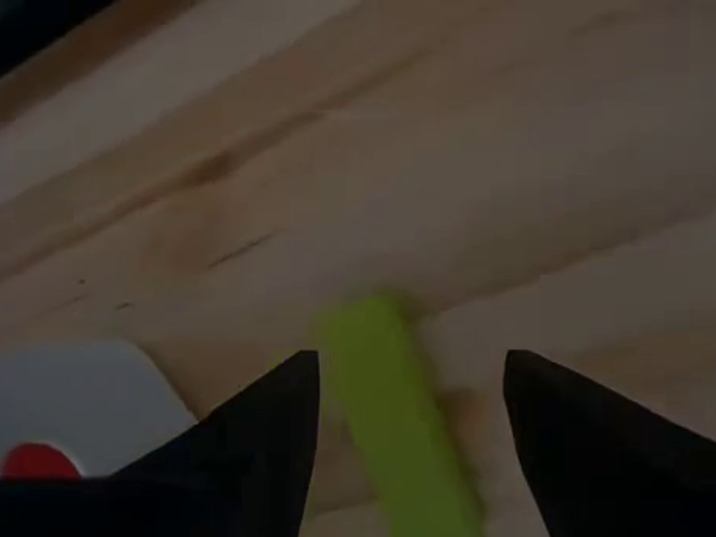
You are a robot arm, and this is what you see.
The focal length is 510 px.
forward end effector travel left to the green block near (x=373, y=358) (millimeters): 32
